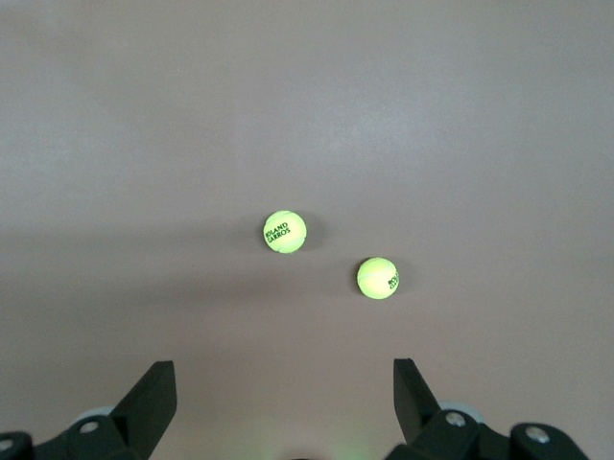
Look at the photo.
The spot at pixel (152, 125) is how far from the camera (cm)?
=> Roughly 61.0 cm.
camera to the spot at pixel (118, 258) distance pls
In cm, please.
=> Maybe 65.2 cm.
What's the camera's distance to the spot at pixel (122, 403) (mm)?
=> Its depth is about 119 mm.
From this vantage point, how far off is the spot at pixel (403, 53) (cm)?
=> Its depth is about 58.6 cm.
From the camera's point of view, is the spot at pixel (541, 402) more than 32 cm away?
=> yes
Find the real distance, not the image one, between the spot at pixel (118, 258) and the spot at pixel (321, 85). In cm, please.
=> About 45.9 cm.
